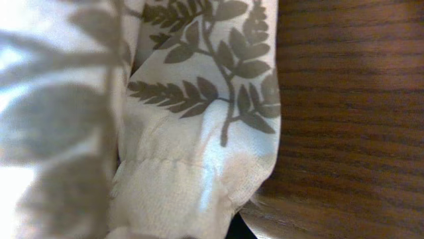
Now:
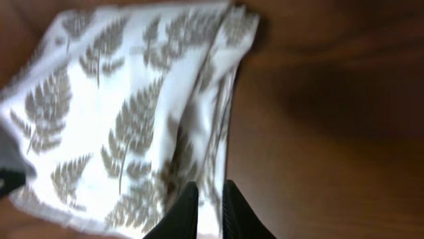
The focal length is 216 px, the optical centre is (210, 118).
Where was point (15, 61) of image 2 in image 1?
out of view
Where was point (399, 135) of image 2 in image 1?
out of view
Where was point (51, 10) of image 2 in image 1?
out of view
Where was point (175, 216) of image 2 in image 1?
on the gripper
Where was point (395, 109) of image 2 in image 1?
out of view
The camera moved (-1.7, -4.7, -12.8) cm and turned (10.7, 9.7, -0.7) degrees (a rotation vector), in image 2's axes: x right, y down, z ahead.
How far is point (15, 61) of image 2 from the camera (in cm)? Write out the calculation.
In image 1: out of view, so can't triangulate
Depth by eye ~ 31.5 cm
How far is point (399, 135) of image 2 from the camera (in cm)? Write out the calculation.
In image 1: out of view, so can't triangulate
Depth by eye ~ 17.9 cm
